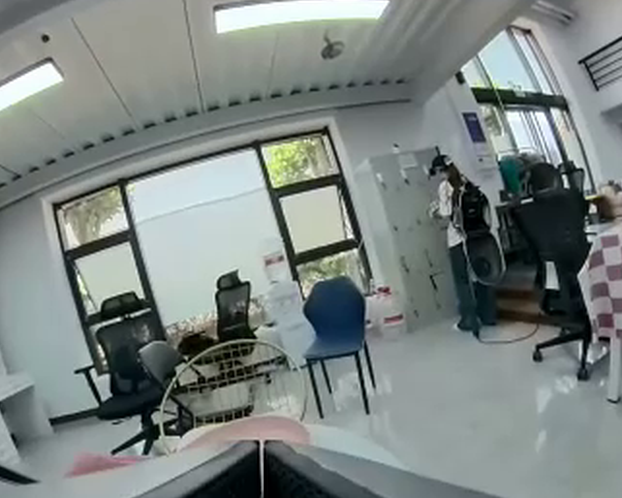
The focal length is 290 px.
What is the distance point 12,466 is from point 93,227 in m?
2.614

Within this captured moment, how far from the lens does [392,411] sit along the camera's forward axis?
1.513 m

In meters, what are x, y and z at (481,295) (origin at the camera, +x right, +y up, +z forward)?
(1.470, -0.357, 2.379)

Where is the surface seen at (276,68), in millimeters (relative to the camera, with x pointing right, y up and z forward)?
(-284, 1733, 2646)

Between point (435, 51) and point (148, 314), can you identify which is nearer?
point (148, 314)

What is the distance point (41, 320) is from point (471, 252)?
4239 mm

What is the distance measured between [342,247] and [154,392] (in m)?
2.510

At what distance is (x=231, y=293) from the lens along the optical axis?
2.677 meters

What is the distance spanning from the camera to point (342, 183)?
351.4cm

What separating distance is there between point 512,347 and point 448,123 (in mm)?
2909

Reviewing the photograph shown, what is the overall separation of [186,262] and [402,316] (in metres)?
2.292

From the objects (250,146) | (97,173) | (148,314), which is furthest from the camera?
(250,146)

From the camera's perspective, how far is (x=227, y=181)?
323.4 cm

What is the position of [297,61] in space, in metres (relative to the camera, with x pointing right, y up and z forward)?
(-0.081, 1.787, 2.623)

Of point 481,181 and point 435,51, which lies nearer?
point 435,51

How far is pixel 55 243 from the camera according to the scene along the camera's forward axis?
2.535 metres

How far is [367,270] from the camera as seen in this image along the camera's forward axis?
3.408 metres

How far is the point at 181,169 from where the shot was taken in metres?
3.132

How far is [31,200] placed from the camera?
2.436 metres

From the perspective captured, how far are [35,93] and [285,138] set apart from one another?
101.12 inches

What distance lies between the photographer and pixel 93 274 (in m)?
2.738

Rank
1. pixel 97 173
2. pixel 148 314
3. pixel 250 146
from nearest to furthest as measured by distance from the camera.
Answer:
pixel 148 314
pixel 97 173
pixel 250 146

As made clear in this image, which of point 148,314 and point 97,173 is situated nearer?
point 148,314
